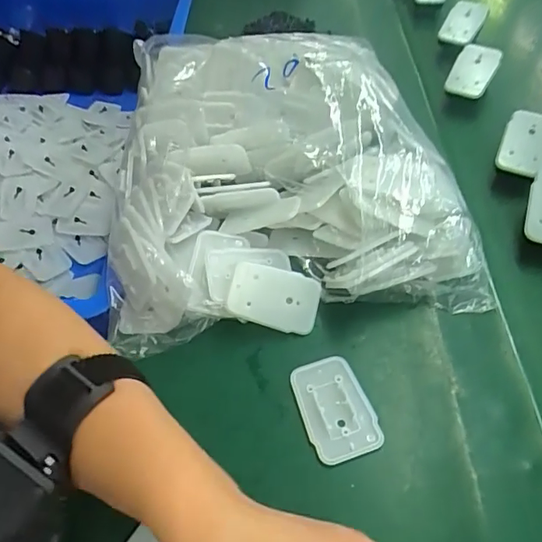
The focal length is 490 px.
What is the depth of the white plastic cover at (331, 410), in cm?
32.7
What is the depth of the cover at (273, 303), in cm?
36.6
